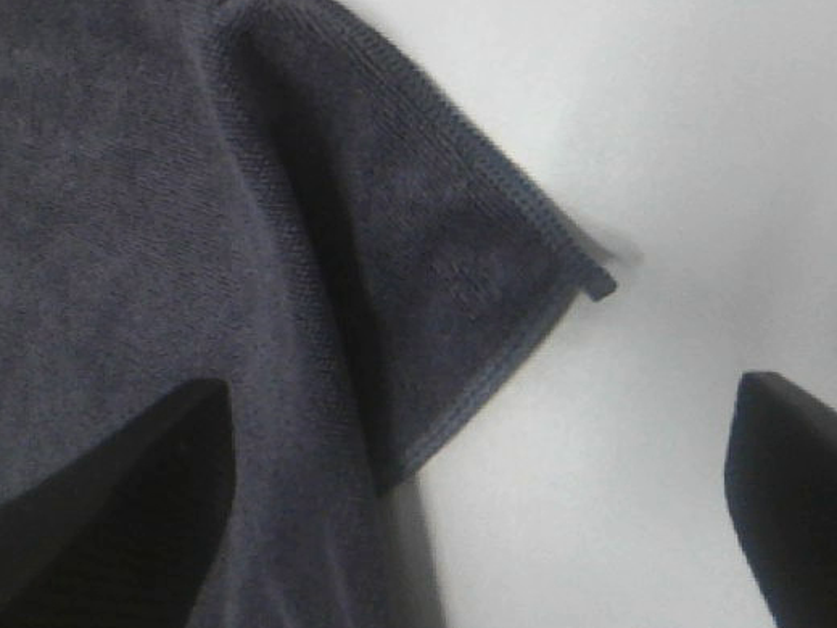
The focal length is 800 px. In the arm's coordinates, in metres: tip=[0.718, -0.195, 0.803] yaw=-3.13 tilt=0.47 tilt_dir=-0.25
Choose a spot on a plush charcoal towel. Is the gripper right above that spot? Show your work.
Plush charcoal towel: at (216, 187)
Spot straight below the gripper: (603, 299)
Offset right in the picture ≈ -0.108 m
Offset up in the picture ≈ 0.015 m
Picture right, in the arm's axes = (cos(yaw), sin(yaw)) = (cos(-3.13), sin(-3.13)) = (-1.000, -0.012)
Picture up, in the arm's axes = (-sin(yaw), cos(yaw)) = (0.012, -1.000)
Move = offset right × picture right + offset up × picture up = -0.108 × (-1.000, -0.012) + 0.015 × (0.012, -1.000) = (0.108, -0.014) m
Goal = tip + move = (0.718, -0.195) + (0.108, -0.014) = (0.826, -0.209) m
Distance to move = √(0.108² + (-0.014)²) = 0.109 m
Lined up (within 0.02 m)? 0.109 ≥ 0.02, so no
